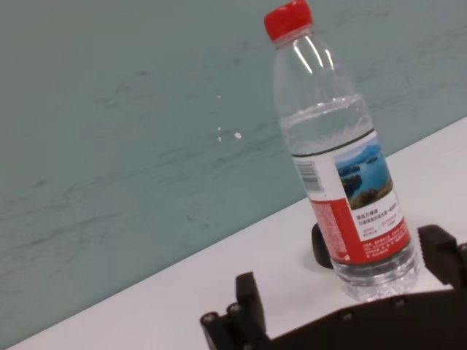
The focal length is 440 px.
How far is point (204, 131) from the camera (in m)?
0.585
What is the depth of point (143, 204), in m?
0.563
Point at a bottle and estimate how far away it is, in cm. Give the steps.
Position in the image: (325, 118)
Endpoints: (296, 167), (376, 136)
Apparent size = sqrt((376 - 296)^2 + (167 - 136)^2) = 86 px
Physical size: about 6.0 cm
Distance from the camera = focal length * physical size / apparent size = 440 * 6.0 / 86 = 30.7 cm
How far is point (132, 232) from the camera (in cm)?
56.1
